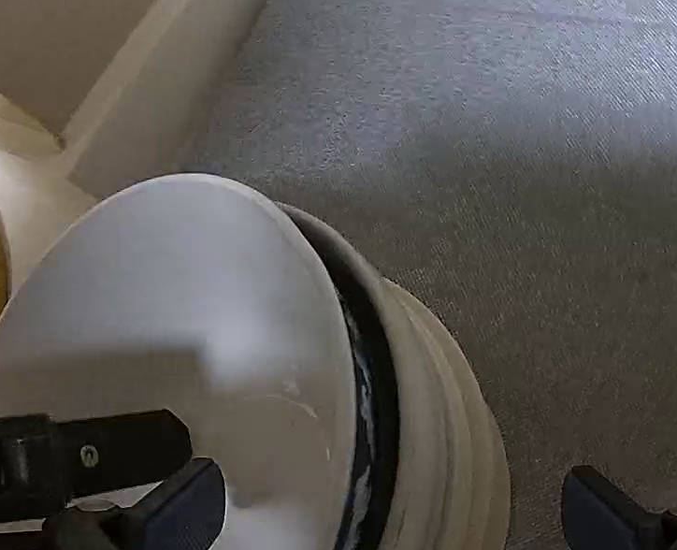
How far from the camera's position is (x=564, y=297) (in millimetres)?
196

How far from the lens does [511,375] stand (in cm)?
19.3

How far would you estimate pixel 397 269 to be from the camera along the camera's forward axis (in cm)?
22.8

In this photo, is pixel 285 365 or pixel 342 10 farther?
pixel 342 10

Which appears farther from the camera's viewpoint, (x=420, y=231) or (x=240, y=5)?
(x=240, y=5)

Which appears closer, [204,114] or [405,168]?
[405,168]

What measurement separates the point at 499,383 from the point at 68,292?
4.73 inches

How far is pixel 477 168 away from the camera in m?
0.23

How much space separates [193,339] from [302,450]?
38 millimetres

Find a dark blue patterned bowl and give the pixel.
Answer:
[374,432]

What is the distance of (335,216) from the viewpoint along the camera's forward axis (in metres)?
0.25

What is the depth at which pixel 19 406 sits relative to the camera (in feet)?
0.54

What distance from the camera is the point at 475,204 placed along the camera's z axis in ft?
0.73

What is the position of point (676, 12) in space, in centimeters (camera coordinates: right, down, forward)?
(11.8, -9.5, 21.5)

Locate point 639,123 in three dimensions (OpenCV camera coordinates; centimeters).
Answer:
(9.6, -5.0, 20.6)

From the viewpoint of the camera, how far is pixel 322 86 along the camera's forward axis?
27.7 cm

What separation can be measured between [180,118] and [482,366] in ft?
0.59

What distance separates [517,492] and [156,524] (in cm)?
11.1
